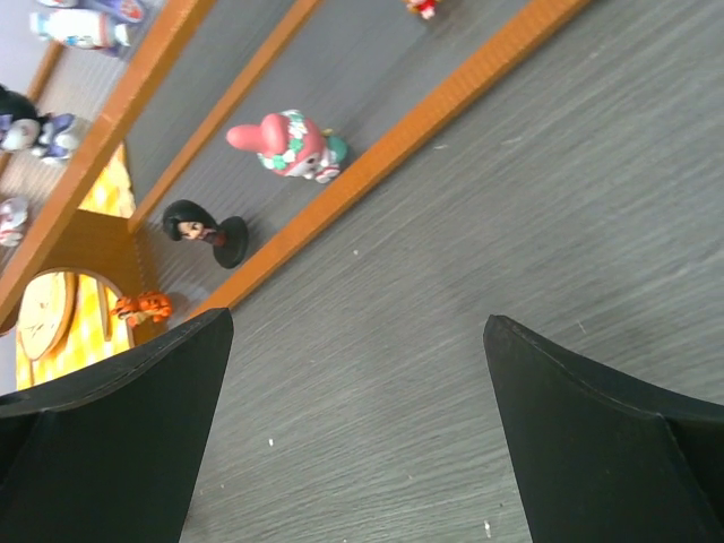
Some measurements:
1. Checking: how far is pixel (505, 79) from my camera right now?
0.268 m.
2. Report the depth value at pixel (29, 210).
0.316 m.
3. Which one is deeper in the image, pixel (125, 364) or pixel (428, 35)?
Pixel (428, 35).
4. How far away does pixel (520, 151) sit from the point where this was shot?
0.257 m.
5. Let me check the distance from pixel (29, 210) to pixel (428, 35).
0.309 m.
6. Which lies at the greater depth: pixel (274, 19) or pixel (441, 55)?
Pixel (274, 19).
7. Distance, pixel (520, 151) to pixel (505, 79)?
0.048 m.
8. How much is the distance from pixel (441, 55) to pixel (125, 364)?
0.276 m.
